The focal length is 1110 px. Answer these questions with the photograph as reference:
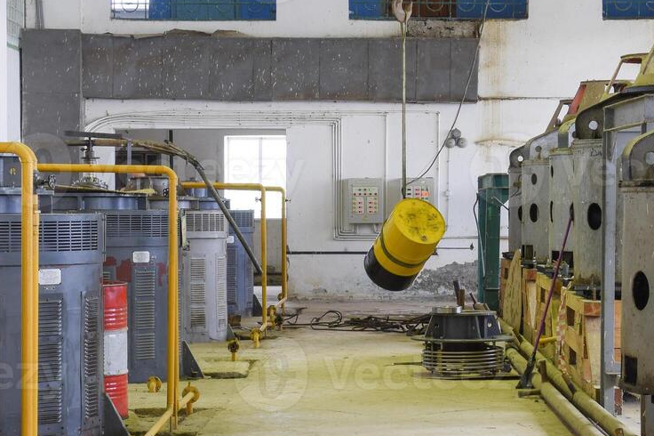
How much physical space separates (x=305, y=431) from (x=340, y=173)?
10.0 meters

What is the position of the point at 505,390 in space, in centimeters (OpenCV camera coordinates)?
(139, 134, 864)

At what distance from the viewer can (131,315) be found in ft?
27.6

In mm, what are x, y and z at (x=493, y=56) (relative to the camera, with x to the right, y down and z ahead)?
(2503, -2423, 16588)

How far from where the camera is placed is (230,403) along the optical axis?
317 inches

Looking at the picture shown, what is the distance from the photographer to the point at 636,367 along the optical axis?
557 centimetres

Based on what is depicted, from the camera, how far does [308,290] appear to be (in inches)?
668

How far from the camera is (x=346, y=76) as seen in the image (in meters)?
16.6

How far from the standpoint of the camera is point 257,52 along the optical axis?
54.2 ft

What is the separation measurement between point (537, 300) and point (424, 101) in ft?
25.5

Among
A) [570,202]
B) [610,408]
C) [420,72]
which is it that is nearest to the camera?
[610,408]

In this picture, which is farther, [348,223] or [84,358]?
[348,223]

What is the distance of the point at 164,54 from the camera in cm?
1652

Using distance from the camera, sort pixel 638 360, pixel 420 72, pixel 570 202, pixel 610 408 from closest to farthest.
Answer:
pixel 638 360 < pixel 610 408 < pixel 570 202 < pixel 420 72

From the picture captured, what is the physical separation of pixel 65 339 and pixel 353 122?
437 inches

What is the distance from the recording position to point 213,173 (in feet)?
65.5

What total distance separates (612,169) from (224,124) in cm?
1038

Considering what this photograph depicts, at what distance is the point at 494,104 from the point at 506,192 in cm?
369

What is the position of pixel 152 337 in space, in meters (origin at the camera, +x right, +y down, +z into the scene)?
(-1.35, 0.92, 8.59)

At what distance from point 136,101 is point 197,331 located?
6341 millimetres

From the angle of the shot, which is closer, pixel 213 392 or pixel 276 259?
pixel 213 392

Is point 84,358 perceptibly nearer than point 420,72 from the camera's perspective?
Yes

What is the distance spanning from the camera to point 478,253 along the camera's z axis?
15.2 metres
